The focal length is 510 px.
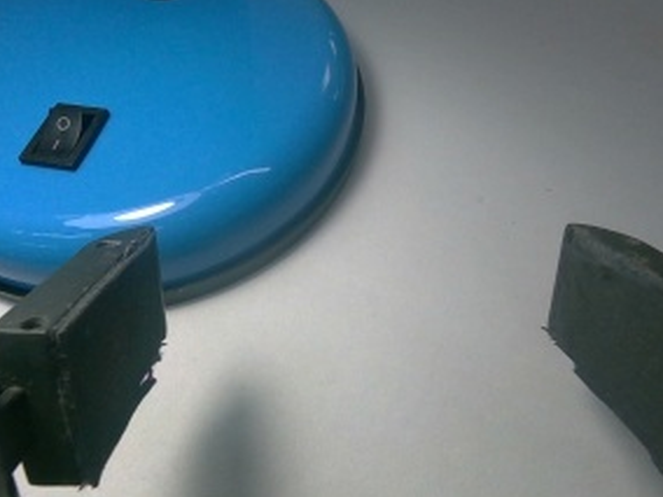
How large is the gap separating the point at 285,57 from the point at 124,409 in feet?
0.355

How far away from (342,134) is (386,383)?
0.226ft

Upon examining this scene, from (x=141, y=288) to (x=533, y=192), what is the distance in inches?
4.59

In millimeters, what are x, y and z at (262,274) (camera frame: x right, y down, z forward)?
(-19, 7, 136)

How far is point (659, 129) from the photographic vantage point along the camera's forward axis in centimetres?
16.6

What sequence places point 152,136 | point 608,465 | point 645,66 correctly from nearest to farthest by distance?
point 608,465
point 152,136
point 645,66

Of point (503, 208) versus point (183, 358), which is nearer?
point (183, 358)

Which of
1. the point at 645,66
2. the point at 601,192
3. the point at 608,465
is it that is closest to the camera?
the point at 608,465

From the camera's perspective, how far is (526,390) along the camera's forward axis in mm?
119

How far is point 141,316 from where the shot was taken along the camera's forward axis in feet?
0.270

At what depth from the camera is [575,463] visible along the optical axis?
0.362 feet

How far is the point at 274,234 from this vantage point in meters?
0.134

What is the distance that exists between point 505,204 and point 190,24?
10.9 centimetres

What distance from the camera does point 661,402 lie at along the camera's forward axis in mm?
71

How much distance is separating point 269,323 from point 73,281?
0.201ft

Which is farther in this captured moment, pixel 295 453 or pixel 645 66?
pixel 645 66

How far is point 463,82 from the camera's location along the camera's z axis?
0.178 metres

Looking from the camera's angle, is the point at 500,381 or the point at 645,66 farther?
the point at 645,66

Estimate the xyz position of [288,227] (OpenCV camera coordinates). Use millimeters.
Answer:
(-12, -6, 137)

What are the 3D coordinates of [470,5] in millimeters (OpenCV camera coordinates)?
(55, -96, 203)

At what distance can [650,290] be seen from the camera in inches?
2.85

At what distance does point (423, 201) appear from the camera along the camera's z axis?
14.9cm

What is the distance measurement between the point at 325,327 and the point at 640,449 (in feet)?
0.249
